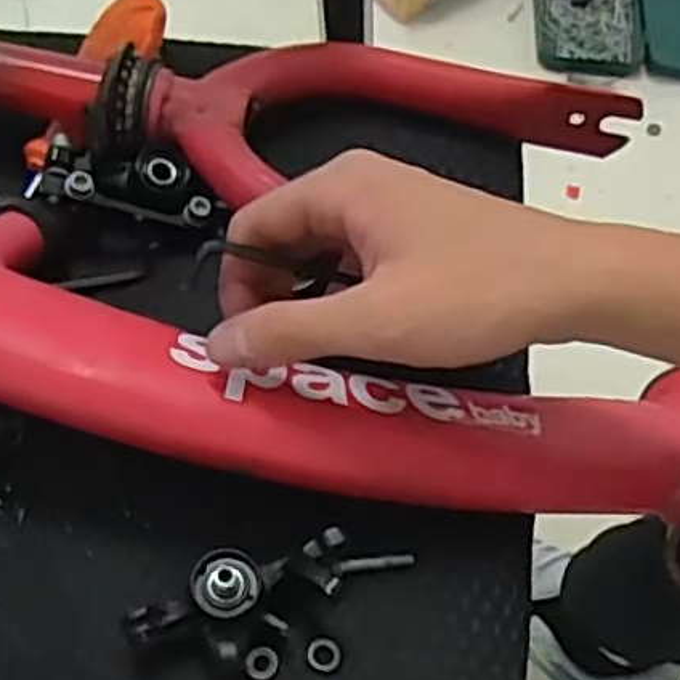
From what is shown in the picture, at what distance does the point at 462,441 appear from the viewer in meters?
0.34

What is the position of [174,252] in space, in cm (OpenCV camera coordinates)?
(-7.4, -3.9, 41.3)

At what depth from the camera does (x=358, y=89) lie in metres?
0.44

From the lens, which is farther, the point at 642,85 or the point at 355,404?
the point at 642,85

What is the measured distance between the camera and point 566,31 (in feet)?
3.75

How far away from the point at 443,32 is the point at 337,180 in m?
0.88

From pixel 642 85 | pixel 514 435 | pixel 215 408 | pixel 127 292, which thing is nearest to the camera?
pixel 215 408

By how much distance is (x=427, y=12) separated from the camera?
3.696ft

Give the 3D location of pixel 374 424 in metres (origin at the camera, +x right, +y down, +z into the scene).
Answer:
(0.012, 0.030, 0.328)

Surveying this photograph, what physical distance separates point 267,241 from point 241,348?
0.142 ft

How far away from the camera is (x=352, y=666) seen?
33.1 centimetres

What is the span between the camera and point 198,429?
31.5 centimetres

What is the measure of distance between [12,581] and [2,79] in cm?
21.6

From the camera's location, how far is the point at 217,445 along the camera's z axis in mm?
315

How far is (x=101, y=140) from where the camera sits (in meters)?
0.40

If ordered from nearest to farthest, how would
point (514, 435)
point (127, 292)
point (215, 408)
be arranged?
1. point (215, 408)
2. point (514, 435)
3. point (127, 292)

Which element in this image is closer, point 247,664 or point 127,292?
point 247,664

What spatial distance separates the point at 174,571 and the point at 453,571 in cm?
10.6

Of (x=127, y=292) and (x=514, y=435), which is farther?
(x=127, y=292)

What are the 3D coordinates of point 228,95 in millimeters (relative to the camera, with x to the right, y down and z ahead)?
(-49, -106, 410)

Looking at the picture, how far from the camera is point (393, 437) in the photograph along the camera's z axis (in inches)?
12.90

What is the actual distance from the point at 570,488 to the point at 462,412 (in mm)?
50

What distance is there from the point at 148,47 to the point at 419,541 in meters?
0.26
